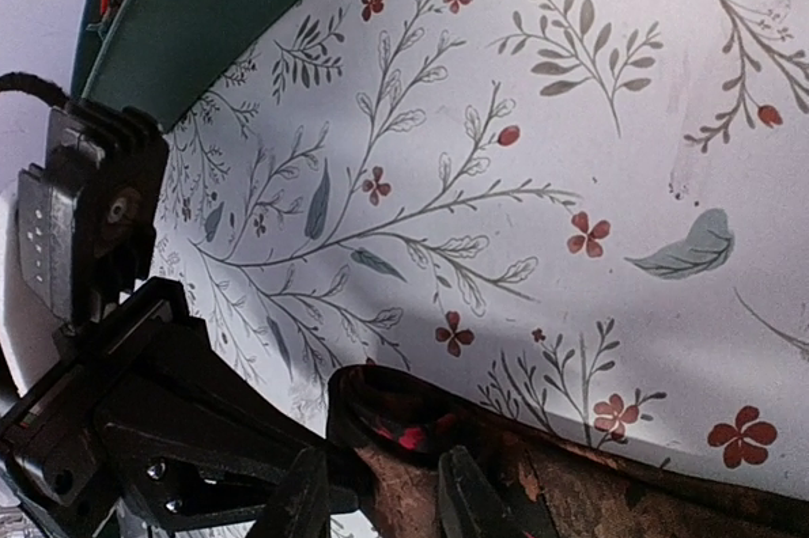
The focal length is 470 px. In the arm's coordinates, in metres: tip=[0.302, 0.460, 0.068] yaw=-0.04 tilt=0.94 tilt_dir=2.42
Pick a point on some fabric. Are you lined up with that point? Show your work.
Fabric: pixel (511, 184)
Spot straight below the gripper: (507, 413)
Error right in the picture: about 0.003 m
Error up in the picture: about 0.068 m
Picture right, in the arm's axes = (cos(yaw), sin(yaw)) = (cos(-0.04), sin(-0.04)) = (0.999, -0.040)
Picture up, in the arm's axes = (-sin(yaw), cos(yaw)) = (0.040, 0.999)
Move = error right * picture right + error up * picture up = 0.003 * (0.999, -0.040) + 0.068 * (0.040, 0.999) = (0.006, 0.068) m
Goal = tip + move = (0.302, 0.460) + (0.006, 0.068) = (0.308, 0.528) m
Distance to move = sqrt(0.006^2 + 0.068^2) = 0.068 m
Lined up (within 0.02 m)? 0.068 >= 0.02, so no
